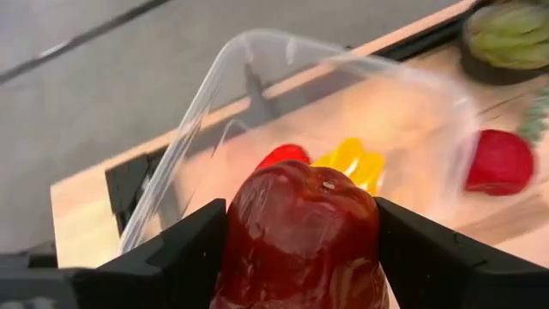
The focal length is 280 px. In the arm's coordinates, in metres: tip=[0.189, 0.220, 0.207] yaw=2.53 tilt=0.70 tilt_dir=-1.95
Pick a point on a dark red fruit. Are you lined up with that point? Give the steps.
Dark red fruit: at (300, 224)
Where the gripper would land if lowered vertically: (301, 205)
Offset right in the image ≈ 0.002 m
Offset up in the image ≈ -0.010 m
Image right, in the arm's axes = (cos(yaw), sin(yaw)) = (cos(2.53), sin(2.53)) = (-0.819, 0.574)
Image up, in the arm's axes = (-sin(yaw), cos(yaw)) = (-0.574, -0.819)
Move = offset right · image right + offset up · image up = 0.002 · (-0.819, 0.574) + (-0.010) · (-0.574, -0.819) = (0.004, 0.009) m
New position = tip + move = (0.189, 0.220) + (0.004, 0.009) = (0.193, 0.229) m
Length of the move = √(0.004² + 0.009²) = 0.010 m
Lined up (within 0.02 m)? 0.010 < 0.02, so yes
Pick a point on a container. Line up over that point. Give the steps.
Container: at (258, 78)
Where the gripper would land if lowered vertically: (301, 205)
Offset right in the image ≈ -0.047 m
Offset up in the image ≈ 0.135 m
Image right, in the arm's axes = (cos(yaw), sin(yaw)) = (cos(2.53), sin(2.53)) = (-0.819, 0.574)
Image up, in the arm's axes = (-sin(yaw), cos(yaw)) = (-0.574, -0.819)
Move = offset right · image right + offset up · image up = -0.047 · (-0.819, 0.574) + 0.135 · (-0.574, -0.819) = (-0.039, -0.138) m
New position = tip + move = (0.189, 0.220) + (-0.039, -0.138) = (0.150, 0.082) m
Length of the move = √((-0.039)² + (-0.138)²) = 0.143 m
Already lined up (within 0.02 m)? 0.143 ≥ 0.02, so no
